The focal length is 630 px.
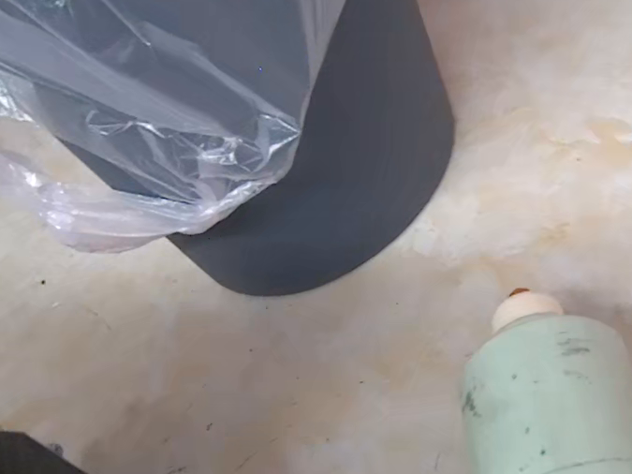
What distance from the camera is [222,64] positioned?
0.27 m

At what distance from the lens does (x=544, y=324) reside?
0.18 metres

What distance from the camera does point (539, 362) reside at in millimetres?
168

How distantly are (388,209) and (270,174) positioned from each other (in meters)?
0.09

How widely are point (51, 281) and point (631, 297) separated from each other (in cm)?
43.7

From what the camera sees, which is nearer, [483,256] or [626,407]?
[626,407]

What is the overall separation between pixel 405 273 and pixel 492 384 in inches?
6.84

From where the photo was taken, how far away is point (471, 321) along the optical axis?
0.30 metres

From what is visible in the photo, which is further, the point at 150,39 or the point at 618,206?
the point at 618,206

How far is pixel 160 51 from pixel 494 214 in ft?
0.60

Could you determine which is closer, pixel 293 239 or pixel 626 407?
pixel 626 407

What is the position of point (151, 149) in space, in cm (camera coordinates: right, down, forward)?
(-6.8, -3.3, 30.1)

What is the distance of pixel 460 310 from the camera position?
1.026ft

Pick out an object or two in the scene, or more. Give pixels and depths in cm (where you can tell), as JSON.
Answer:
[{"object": "pale green sharpener", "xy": [576, 464], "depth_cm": 14.5}, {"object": "lined grey bin", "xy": [300, 131]}]

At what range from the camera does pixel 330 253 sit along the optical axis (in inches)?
14.46

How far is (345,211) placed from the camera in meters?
0.35

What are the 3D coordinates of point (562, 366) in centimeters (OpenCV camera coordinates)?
(6.9, 3.3, 16.5)

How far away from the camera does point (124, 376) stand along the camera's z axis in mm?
417
